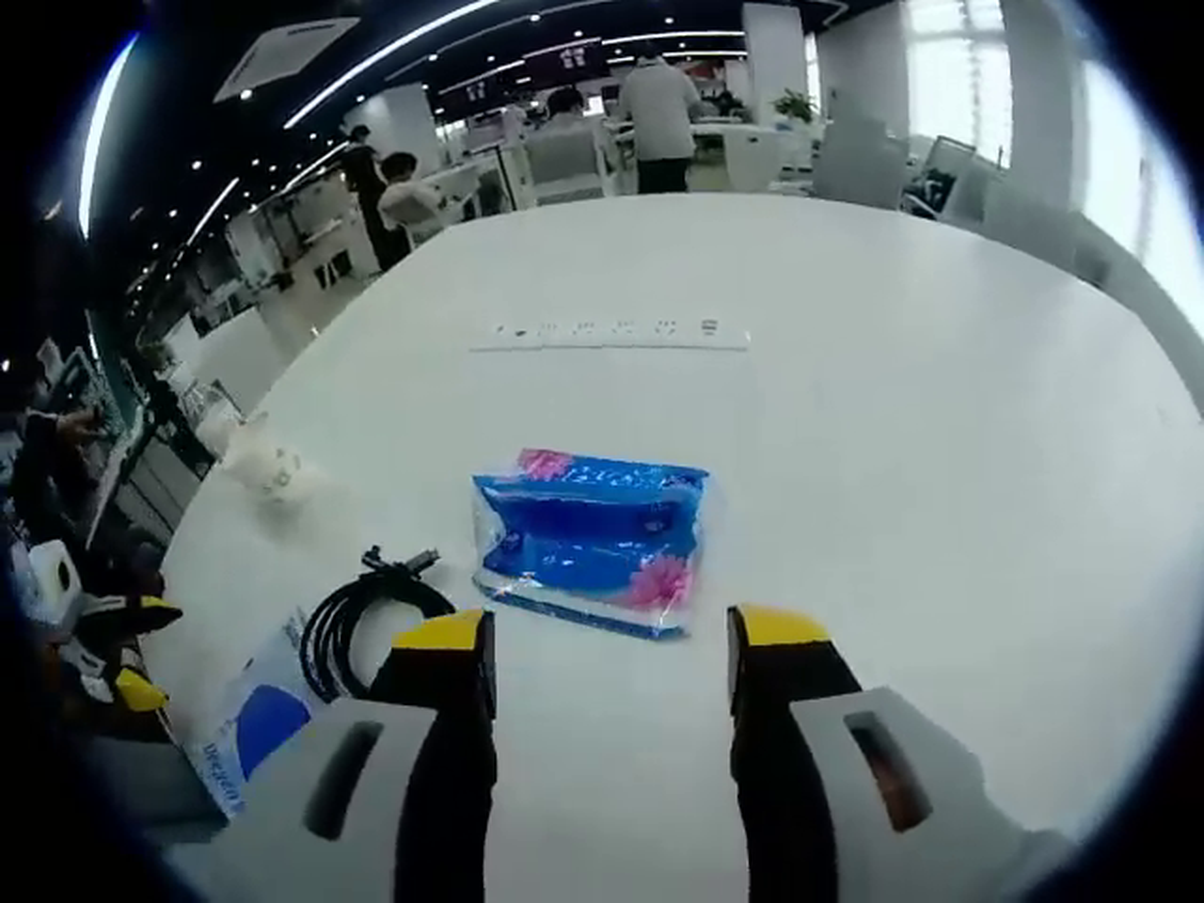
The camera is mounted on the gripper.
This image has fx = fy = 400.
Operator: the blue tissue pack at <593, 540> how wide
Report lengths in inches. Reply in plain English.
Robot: Probably around 3.6 inches.
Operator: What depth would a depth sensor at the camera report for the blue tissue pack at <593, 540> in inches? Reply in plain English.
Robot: Somewhere near 8.2 inches.
